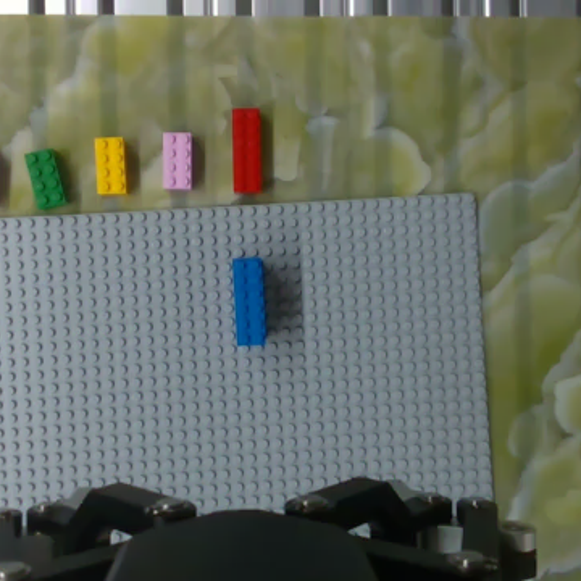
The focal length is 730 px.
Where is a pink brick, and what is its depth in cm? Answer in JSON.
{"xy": [176, 139], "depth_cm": 41.2}
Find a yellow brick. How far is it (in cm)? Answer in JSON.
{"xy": [112, 184], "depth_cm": 41.0}
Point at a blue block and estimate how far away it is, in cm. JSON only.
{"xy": [247, 267], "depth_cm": 39.4}
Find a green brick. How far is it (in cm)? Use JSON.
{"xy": [41, 160], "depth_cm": 40.9}
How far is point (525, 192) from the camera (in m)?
0.424
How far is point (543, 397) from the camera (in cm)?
42.4
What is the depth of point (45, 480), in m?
0.415
